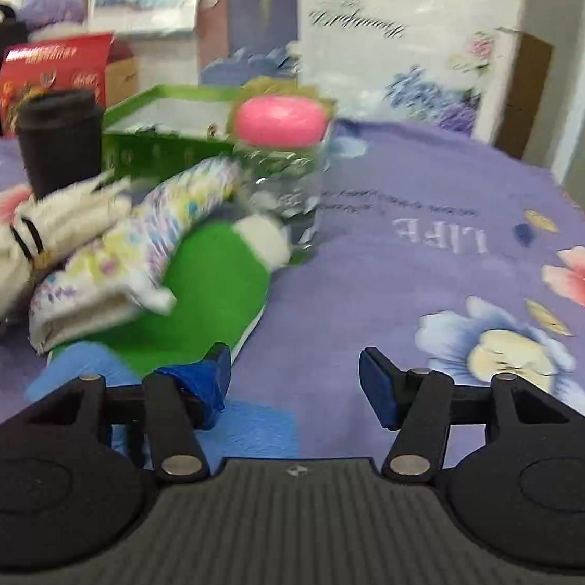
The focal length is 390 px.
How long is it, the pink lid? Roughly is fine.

About 0.07 meters.

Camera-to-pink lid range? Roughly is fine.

About 0.25 meters.

